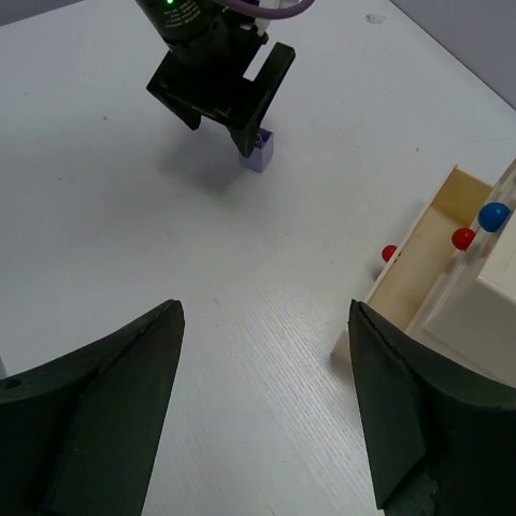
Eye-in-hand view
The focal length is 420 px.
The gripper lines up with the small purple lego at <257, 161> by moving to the left.
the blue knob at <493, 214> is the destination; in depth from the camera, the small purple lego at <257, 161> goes closer
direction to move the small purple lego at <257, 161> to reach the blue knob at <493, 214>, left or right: right
